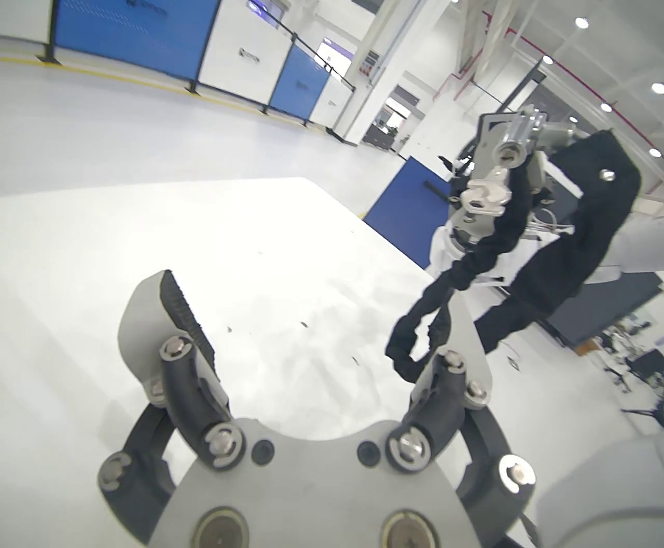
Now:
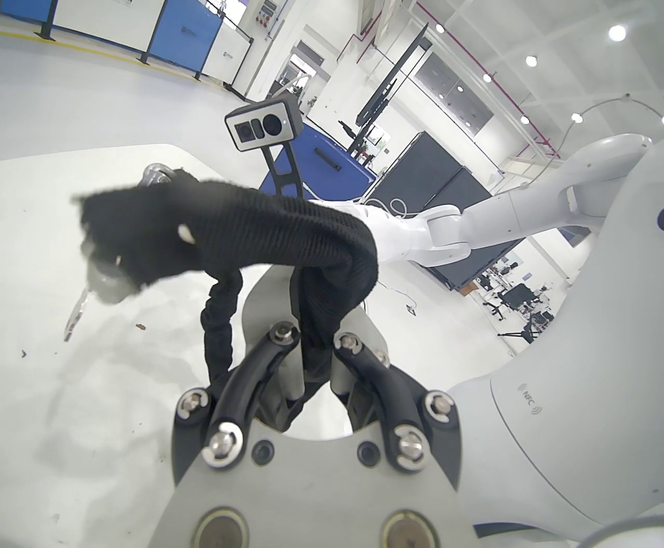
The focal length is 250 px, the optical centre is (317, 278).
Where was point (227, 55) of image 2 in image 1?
[332, 103]
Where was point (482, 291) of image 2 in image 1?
[603, 354]
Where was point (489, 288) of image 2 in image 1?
[612, 351]
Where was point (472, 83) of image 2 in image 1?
[589, 114]
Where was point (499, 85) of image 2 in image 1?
[621, 115]
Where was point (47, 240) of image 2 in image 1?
[240, 243]
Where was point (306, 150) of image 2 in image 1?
[415, 183]
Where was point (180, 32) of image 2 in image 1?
[295, 86]
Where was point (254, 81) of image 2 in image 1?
[353, 124]
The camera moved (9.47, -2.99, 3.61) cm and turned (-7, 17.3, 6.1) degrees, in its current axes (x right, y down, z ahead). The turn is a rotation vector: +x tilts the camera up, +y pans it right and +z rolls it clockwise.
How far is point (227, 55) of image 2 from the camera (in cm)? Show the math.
In image 1: (332, 103)
Lens distortion: too large to triangulate
Estimated depth ≈ 416.1 cm
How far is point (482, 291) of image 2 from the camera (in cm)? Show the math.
In image 1: (603, 354)
Lens distortion: too large to triangulate
Estimated depth ≈ 530.2 cm
